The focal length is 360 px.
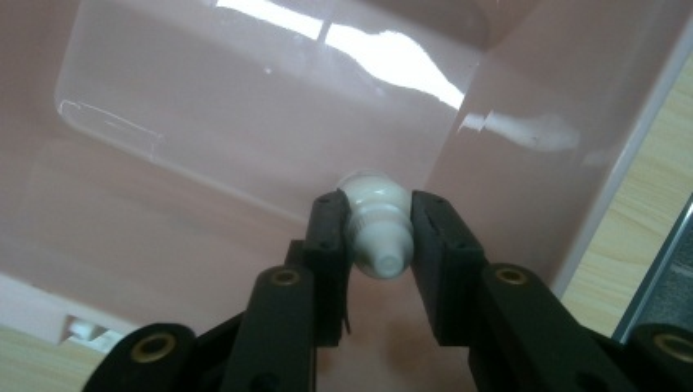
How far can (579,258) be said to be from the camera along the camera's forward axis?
0.240ft

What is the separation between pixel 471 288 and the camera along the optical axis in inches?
2.99

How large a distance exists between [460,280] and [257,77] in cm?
15.4

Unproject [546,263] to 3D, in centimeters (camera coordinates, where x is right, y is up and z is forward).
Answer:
(4.2, -1.4, 7.3)

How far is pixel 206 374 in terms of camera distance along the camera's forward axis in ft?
0.200

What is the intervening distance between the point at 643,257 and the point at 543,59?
5.87 inches

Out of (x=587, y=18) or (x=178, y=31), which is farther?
(x=178, y=31)

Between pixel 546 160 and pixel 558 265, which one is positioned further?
pixel 546 160

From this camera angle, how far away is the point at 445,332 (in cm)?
7.9

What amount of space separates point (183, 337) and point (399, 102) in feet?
0.520

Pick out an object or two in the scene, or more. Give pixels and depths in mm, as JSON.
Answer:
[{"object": "small white bottle", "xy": [376, 216], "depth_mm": 98}]

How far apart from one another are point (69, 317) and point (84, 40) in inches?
6.72

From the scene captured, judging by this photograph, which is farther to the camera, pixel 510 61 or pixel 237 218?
pixel 237 218

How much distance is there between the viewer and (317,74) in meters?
0.186

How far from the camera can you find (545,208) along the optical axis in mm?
88

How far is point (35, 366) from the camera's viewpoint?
211mm

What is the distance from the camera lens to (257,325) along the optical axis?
5.7 cm

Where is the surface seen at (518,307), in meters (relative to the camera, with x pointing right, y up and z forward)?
(0.030, -0.019, 0.060)
